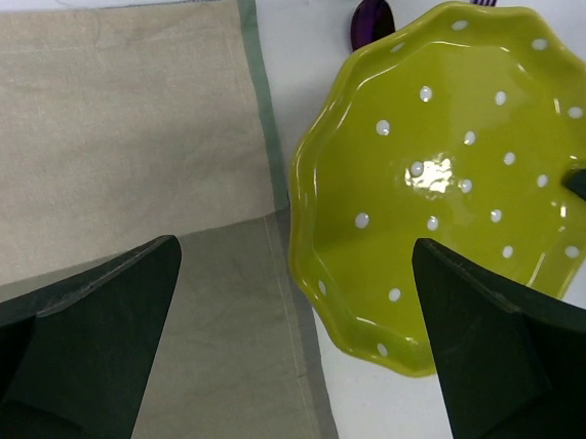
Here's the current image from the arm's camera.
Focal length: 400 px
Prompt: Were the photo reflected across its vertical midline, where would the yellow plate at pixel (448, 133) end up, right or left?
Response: left

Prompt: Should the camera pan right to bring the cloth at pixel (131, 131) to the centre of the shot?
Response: no

